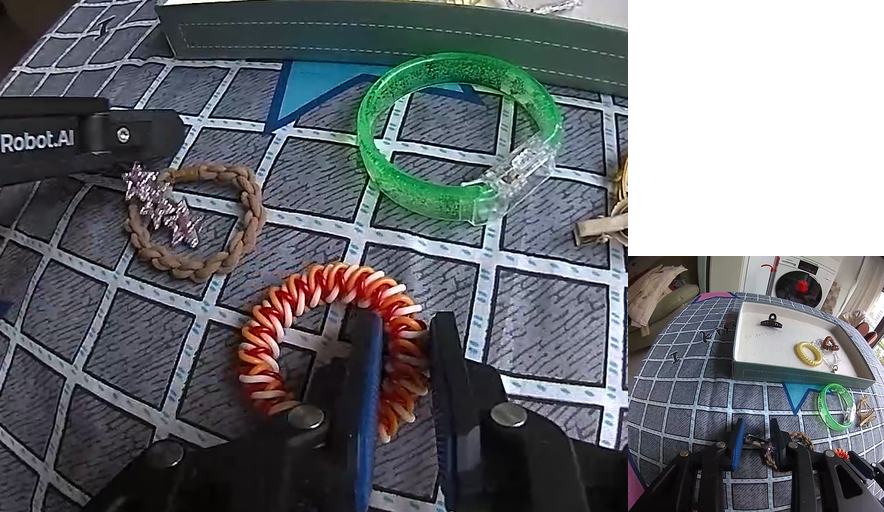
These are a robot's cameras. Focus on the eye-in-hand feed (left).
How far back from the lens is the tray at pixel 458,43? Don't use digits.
Sixteen centimetres.
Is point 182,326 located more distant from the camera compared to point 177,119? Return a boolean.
False
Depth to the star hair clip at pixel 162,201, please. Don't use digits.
Seventeen centimetres.
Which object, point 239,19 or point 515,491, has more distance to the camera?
Point 239,19.
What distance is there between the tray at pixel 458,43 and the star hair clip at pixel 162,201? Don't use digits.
Thirteen centimetres.
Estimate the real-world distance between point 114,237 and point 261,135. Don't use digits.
Seven centimetres.
